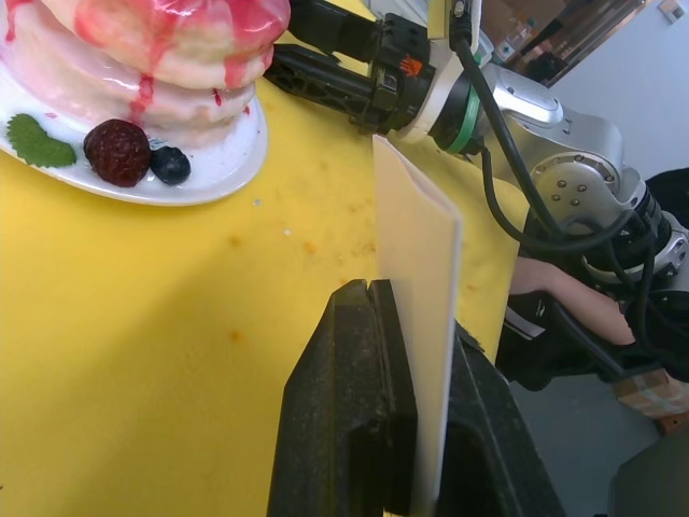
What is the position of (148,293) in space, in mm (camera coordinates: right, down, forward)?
(-57, 12, 124)

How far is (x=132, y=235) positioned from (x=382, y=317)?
0.316ft

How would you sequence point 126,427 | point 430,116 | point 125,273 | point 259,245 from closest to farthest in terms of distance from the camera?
point 126,427
point 125,273
point 259,245
point 430,116

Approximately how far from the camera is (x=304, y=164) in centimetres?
20.6

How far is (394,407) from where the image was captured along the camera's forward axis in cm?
5.8

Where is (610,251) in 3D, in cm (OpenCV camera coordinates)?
(18.0, -0.1, 28.4)

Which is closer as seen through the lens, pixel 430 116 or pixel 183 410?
pixel 183 410

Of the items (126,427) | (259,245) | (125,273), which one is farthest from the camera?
(259,245)

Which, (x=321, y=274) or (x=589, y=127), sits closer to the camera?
(x=321, y=274)

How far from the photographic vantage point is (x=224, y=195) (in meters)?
0.150

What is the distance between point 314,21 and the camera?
247 mm

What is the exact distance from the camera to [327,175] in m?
0.212

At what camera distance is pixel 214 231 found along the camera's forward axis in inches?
6.00

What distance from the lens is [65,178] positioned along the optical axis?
0.384ft

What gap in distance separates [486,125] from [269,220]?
0.498 feet

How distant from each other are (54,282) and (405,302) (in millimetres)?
95

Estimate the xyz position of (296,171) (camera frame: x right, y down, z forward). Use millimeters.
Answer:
(-22, -38, 199)

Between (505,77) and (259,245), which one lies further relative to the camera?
(505,77)

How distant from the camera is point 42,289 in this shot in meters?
0.108

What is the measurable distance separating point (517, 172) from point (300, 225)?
12.8 cm

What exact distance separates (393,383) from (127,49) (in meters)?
0.111

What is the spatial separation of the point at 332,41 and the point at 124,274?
0.195m

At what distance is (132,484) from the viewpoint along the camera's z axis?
0.318 feet
